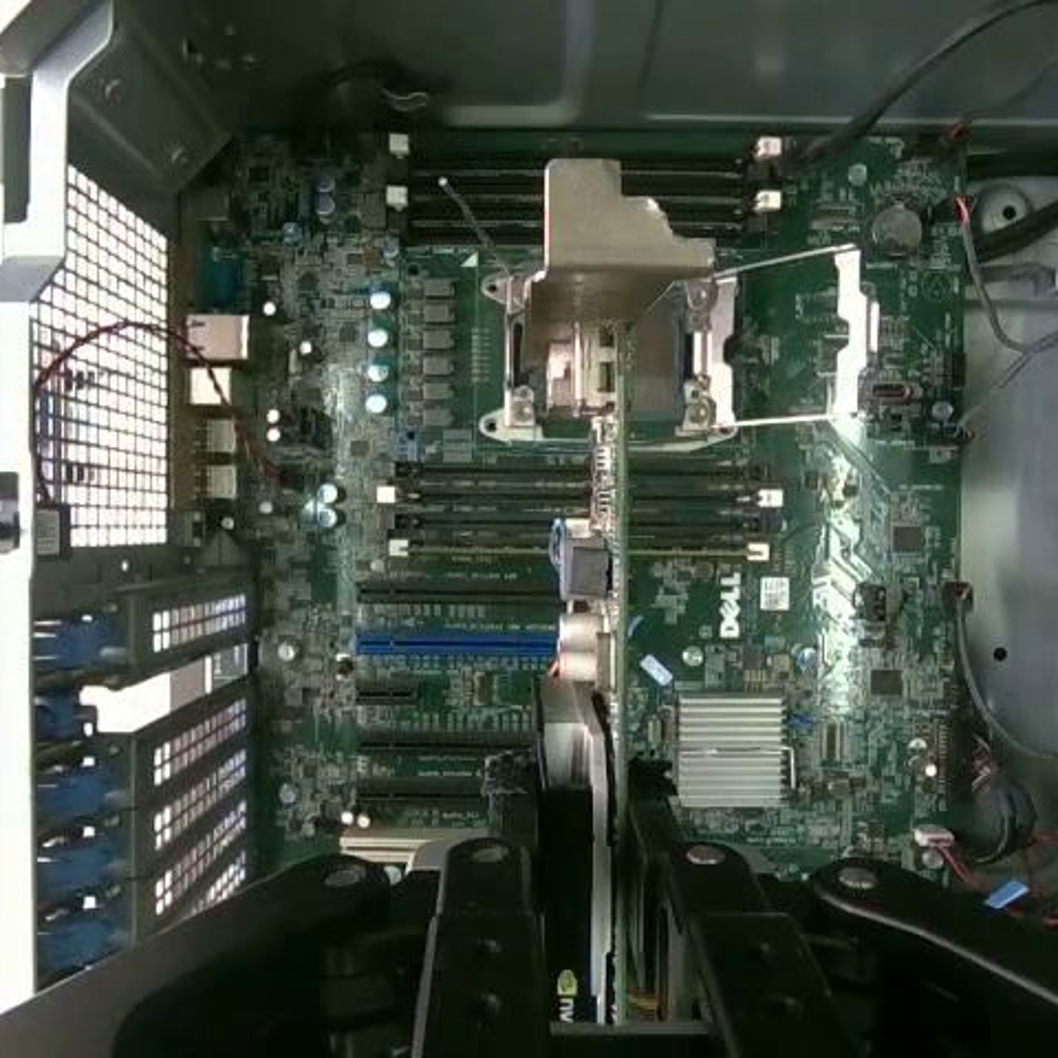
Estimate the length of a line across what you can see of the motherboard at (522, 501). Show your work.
True size: about 30.2 cm
Edge pixels: (197, 497), (958, 507)
Apparent size = sqrt((958 - 197)^2 + (507 - 497)^2) = 761 px
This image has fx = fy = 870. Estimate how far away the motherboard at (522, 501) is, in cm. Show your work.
Depth = focal length * true size / apparent size = 870 * 30.2 / 761 = 34.5 cm
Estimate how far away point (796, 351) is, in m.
0.347
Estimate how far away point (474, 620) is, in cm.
35.1
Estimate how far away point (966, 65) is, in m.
0.296
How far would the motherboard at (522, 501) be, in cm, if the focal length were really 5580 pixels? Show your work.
Depth = focal length * true size / apparent size = 5580 * 30.2 / 761 = 221.4 cm
